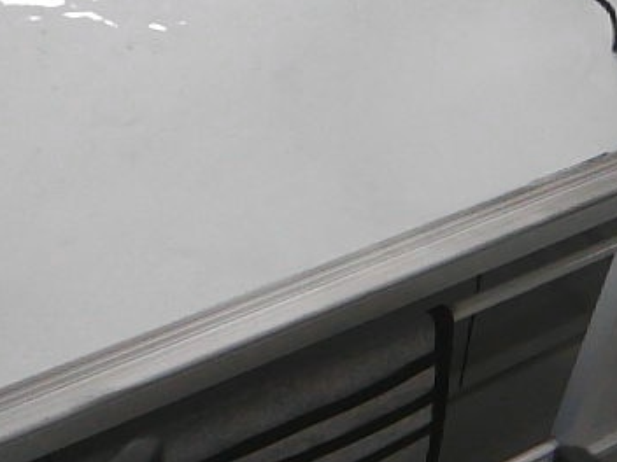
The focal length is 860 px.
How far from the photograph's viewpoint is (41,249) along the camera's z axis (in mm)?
312

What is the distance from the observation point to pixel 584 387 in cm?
64.4

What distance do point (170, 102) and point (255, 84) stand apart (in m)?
0.032

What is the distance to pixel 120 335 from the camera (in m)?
0.331

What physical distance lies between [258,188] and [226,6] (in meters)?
0.068

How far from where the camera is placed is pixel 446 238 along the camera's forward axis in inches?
14.53

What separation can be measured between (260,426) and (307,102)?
0.644 ft

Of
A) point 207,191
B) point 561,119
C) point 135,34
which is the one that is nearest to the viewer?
point 135,34

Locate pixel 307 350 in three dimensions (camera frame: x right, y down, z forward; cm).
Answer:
(0.0, 6.2, 44.1)

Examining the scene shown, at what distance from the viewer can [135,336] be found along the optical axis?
334 millimetres

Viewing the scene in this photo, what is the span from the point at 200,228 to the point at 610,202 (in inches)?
7.86

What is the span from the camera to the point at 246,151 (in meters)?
0.331

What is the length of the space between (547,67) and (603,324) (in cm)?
27.2

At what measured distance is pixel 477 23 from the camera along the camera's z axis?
0.356 m

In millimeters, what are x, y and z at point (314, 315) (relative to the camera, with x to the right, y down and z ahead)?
(3, 35, 352)

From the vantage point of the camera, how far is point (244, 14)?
0.320 meters

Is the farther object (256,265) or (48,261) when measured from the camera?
(256,265)

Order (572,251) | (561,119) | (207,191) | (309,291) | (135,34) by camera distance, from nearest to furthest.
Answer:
(135,34), (207,191), (309,291), (561,119), (572,251)

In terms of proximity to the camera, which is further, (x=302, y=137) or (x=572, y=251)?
(x=572, y=251)

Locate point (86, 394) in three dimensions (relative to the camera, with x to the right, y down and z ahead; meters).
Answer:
(-0.082, 0.061, 0.326)

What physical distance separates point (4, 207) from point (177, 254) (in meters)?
0.063

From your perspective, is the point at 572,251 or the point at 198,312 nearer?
the point at 198,312

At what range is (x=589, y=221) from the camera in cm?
42.7
